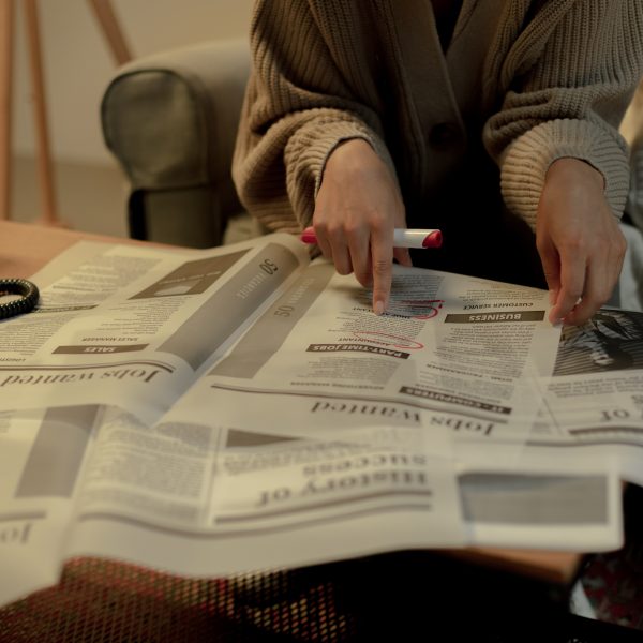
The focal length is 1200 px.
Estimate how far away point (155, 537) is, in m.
0.879
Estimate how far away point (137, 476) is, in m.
0.920
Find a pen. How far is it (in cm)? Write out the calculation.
Location: (398, 237)
Edges: (301, 236), (440, 238)
Apparent size = √((440 − 301)² + (238 − 236)²) = 139 px
True size ≈ 13.7 cm
Depth = focal length × true size / apparent size = 1200 × 13.7 / 139 = 118.3 cm
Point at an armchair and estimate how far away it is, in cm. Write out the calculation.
Location: (180, 141)
Edges: (178, 49), (182, 244)
Apparent size = √((182 − 178)² + (244 − 49)²) = 195 px
True size ≈ 29.0 cm
Depth = focal length × true size / apparent size = 1200 × 29.0 / 195 = 178.5 cm
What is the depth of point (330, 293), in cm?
121.1
